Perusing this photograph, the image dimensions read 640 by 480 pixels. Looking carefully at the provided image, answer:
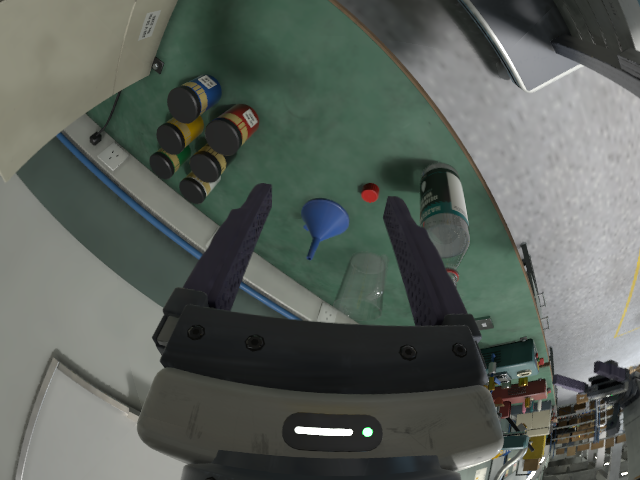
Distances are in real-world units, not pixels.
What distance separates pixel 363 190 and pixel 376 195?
27mm

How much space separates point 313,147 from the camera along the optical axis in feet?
1.552

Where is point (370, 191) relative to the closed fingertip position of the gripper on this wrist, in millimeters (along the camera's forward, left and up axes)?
(321, -91, 68)

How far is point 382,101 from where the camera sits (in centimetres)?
36.7

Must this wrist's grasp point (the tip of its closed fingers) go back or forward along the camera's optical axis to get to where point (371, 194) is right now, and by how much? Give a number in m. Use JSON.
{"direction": "forward", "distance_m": 0.326}

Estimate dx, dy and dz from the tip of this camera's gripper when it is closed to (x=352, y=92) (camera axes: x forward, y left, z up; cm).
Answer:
(20.3, -4.6, 21.2)

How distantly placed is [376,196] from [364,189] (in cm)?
2.7

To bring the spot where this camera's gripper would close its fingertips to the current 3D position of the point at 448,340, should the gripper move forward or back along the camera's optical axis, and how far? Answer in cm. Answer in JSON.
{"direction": "back", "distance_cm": 10.6}

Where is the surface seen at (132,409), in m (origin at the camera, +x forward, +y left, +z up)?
(0.438, 0.477, -0.431)

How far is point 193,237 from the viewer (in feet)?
2.280

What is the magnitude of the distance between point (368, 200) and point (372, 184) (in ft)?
0.108

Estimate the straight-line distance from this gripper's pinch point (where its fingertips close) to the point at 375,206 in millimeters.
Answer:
393

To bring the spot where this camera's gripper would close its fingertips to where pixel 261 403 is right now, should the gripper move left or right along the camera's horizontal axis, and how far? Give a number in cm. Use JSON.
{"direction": "left", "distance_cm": 1.7}

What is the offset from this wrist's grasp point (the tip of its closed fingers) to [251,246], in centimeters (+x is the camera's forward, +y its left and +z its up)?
(-4.5, 3.9, -2.8)

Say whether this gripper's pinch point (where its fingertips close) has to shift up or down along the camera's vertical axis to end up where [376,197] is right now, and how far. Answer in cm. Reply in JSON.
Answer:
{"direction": "up", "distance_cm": 5.7}

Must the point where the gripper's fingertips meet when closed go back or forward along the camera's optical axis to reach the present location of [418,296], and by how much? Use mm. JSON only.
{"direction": "back", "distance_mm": 68}

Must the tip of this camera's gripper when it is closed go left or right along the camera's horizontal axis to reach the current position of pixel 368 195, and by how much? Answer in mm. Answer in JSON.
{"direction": "right", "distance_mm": 89}

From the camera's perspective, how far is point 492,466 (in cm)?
169.2

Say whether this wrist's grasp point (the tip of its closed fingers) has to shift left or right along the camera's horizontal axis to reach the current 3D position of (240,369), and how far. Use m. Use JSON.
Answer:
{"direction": "left", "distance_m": 0.023}

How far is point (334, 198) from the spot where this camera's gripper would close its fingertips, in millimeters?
397
